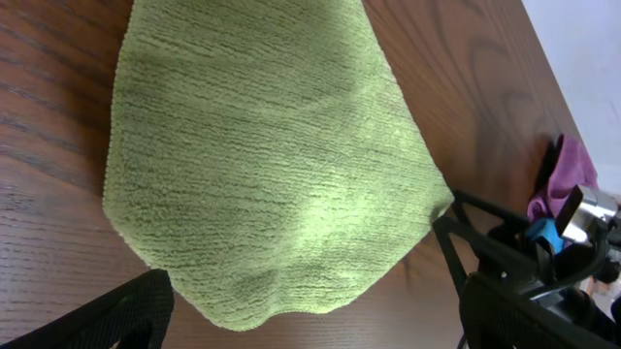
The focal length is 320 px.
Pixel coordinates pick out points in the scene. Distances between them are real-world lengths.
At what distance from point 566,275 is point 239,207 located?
260mm

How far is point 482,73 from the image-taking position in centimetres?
34.9

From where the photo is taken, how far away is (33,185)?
0.13 metres

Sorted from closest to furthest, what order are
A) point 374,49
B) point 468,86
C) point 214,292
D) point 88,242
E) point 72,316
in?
1. point 72,316
2. point 88,242
3. point 214,292
4. point 374,49
5. point 468,86

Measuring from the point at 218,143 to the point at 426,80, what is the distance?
0.21 metres

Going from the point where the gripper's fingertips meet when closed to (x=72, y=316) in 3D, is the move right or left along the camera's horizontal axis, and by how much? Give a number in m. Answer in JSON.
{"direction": "left", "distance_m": 0.049}

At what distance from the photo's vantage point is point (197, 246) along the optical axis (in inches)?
6.46

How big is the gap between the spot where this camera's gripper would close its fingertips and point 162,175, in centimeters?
9.7

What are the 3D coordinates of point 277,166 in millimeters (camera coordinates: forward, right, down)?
(189, -21, -5)

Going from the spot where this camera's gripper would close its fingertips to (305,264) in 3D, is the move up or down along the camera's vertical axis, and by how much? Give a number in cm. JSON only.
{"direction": "down", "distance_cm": 2.9}

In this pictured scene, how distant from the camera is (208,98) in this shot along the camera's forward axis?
16.0 cm

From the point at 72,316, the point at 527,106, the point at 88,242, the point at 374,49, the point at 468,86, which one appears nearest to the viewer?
the point at 72,316

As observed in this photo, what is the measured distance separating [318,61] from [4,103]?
15.0 cm

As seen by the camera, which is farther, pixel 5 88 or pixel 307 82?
pixel 307 82

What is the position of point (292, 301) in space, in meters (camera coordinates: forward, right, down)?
(0.220, -0.014, 0.089)

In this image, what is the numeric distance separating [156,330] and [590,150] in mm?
985

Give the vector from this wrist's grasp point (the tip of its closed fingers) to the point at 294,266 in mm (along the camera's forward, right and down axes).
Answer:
(119, -12, 28)

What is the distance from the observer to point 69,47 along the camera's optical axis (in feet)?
0.43

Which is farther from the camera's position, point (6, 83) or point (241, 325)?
point (241, 325)

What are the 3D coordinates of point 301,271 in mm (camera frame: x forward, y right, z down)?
(220, -8, 68)

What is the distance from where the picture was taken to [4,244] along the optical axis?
13.0cm

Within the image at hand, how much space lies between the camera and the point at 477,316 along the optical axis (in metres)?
0.09

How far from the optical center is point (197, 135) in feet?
0.53

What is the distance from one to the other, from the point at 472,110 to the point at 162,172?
32.7 centimetres

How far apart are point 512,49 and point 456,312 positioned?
35.7 cm

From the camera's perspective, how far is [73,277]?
147 millimetres

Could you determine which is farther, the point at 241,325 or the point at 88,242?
the point at 241,325
